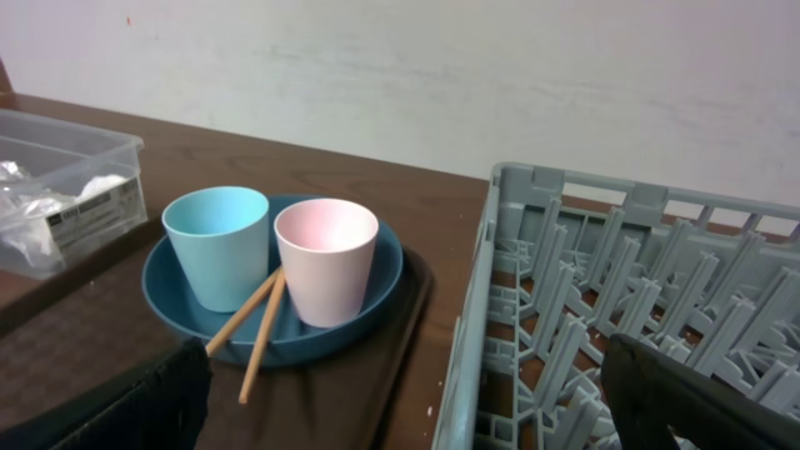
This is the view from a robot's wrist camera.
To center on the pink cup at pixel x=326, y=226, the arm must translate left.
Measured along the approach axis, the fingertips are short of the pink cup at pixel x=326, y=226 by 22.5 centimetres.
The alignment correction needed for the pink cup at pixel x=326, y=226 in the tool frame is 5.7 centimetres left and 6.7 centimetres down.
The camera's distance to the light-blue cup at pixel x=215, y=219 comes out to 33.2 centimetres.
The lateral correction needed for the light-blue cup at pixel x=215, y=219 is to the left.
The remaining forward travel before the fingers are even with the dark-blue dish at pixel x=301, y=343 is 13.7 centimetres.
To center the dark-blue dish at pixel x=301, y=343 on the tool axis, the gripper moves 6.3 centimetres left and 11.1 centimetres down.
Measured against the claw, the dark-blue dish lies left.
